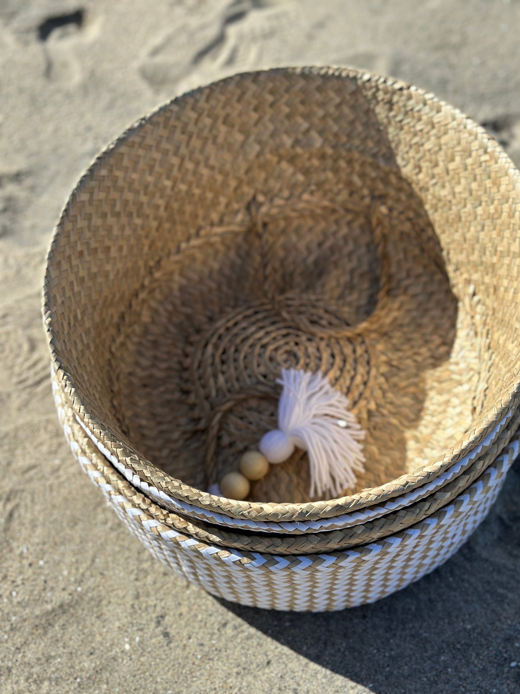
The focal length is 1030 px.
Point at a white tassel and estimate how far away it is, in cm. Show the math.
Pixel: (316, 432)
Endpoints: (285, 368), (342, 489)
Apparent size = sqrt((342 - 285)^2 + (489 - 368)^2) = 134 px
Physical size: about 9.0 cm
Depth = focal length * physical size / apparent size = 1030 * 9.0 / 134 = 69.2 cm
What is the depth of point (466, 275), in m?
0.741
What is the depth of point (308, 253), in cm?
79.9
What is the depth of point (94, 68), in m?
0.981
